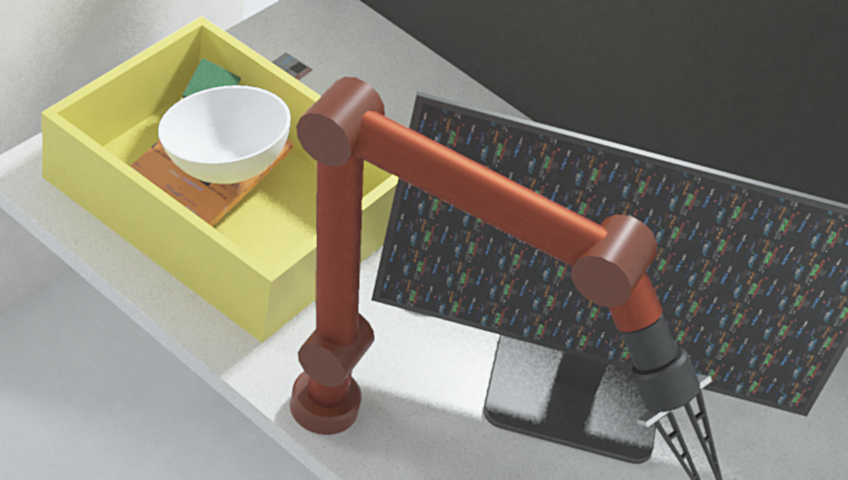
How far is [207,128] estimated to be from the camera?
6.977 ft

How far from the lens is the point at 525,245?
1.850 m

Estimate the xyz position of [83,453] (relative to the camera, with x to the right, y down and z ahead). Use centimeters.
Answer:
(-55.3, 34.6, 255.7)

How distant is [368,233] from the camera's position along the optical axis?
208.5 cm

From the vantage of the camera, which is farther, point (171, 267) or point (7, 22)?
point (7, 22)

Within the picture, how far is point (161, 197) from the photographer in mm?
1979

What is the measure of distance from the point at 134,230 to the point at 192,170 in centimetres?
11.8

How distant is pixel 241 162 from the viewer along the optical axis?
1997 mm

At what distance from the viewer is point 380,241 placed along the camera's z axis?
7.012ft

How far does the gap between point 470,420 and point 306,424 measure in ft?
0.691

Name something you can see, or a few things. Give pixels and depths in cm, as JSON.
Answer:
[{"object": "bowl", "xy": [225, 133], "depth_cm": 213.1}]

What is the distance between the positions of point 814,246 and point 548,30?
0.644 m

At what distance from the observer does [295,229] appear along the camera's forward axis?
214.0cm

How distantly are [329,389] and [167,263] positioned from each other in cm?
31.2

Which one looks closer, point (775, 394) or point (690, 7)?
point (775, 394)

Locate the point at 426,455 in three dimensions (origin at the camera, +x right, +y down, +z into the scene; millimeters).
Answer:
(3, 264, 1926)

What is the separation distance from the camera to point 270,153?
6.623 feet
